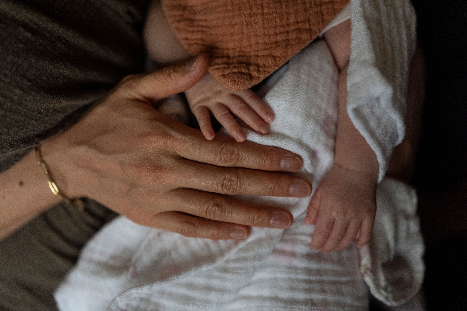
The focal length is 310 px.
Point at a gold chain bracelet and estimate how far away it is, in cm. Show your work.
Position in the image: (54, 186)
Endpoints: (35, 147), (80, 211)
Size in the image = √((80 - 35)² + (211 - 147)²) = 78 px
Real size ≈ 5.5 cm
Distance = focal length × real size / size in the image = 310 × 5.5 / 78 = 21.9 cm
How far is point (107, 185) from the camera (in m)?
0.205
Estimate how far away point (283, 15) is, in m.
0.176
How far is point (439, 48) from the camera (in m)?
0.213
